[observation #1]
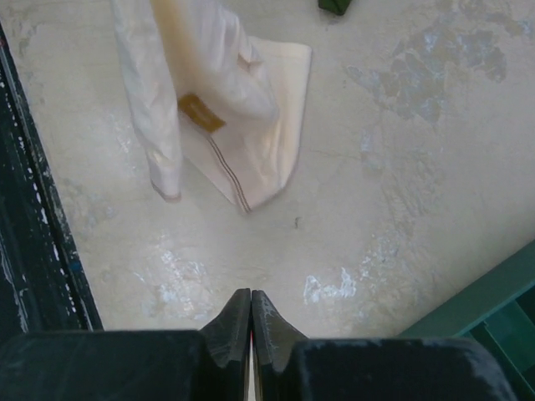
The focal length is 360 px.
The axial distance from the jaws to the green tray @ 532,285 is 0.10 meters.
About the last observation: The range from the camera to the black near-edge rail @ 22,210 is 0.43 meters.
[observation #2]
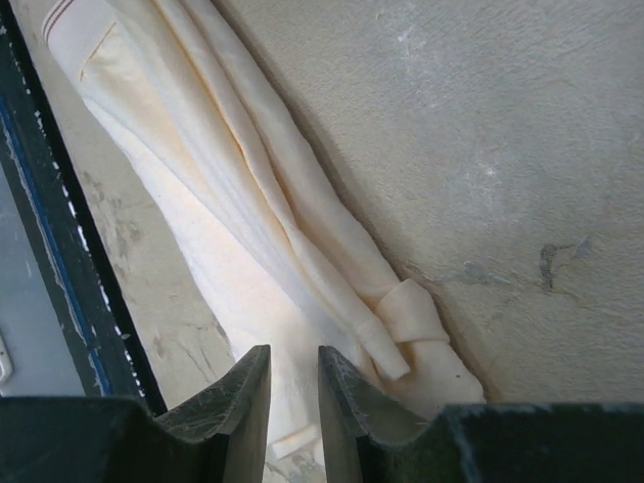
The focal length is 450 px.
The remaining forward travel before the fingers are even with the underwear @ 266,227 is 0.03 meters.
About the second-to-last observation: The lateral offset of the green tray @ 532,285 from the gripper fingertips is 0.24 meters right.
